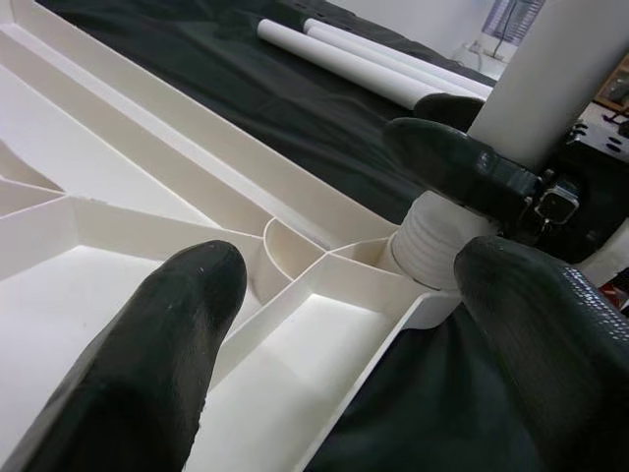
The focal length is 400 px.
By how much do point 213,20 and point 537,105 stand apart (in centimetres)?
51.2

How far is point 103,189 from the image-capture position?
229 millimetres

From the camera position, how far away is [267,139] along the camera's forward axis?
33.7 centimetres

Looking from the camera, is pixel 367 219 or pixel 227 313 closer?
pixel 227 313

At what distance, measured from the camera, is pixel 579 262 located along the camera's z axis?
154mm

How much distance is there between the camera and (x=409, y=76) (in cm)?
51.9

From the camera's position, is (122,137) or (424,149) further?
(122,137)

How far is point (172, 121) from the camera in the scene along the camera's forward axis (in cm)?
30.1

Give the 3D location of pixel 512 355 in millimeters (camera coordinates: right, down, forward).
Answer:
(36, 23, 76)

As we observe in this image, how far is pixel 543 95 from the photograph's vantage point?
0.152 m

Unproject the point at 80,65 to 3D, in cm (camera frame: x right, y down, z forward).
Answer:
(-19.5, -13.9, 32.6)

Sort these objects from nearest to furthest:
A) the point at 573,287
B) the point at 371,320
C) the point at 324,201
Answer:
the point at 573,287
the point at 371,320
the point at 324,201

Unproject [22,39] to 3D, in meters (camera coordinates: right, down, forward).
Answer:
(-0.250, -0.165, 0.337)

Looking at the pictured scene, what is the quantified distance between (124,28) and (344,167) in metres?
0.303

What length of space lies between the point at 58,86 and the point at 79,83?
1.7 centimetres

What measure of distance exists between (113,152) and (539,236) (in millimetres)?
247

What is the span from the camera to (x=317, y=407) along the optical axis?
158mm

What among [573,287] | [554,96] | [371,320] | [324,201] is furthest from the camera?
[324,201]

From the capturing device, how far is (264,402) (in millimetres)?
156

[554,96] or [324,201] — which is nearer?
[554,96]

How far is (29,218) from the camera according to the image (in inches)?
6.56

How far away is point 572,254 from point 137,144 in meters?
0.245

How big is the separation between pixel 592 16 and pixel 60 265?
236 millimetres
